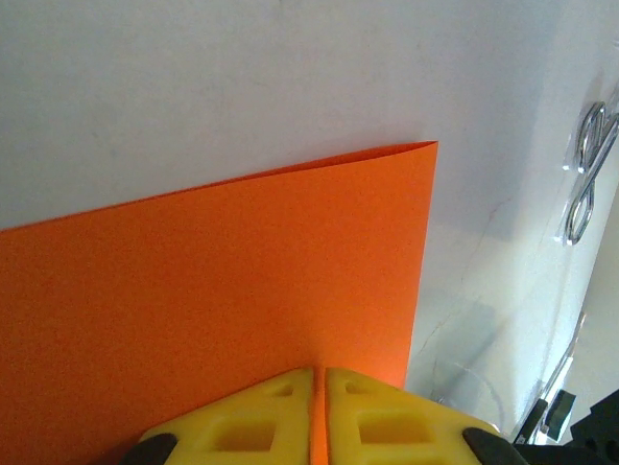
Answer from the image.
Q1. Distance from camera to the spot at 536,216 minus distance to the spot at 296,410: what is it in cm? Tell me briefly.
A1. The gap is 15 cm.

Q2. Distance from camera to the spot at 618,231 minus distance to the spot at 142,60: what is it in cm? Tell me briefly.
A2. The gap is 49 cm.

Q3. Distance from camera to the spot at 485,370 minus distance to the spot at 185,347: what is it in cm? Tell me briefly.
A3. The gap is 16 cm.

Q4. What's the z-distance of the sheet seen at 208,300 from the camera in cm? Tell me briefly.
A4. Estimated at 7 cm.

Q5. Is it more than 3.2 cm from the camera to the spot at 290,458? Reply YES or NO.
A5. YES

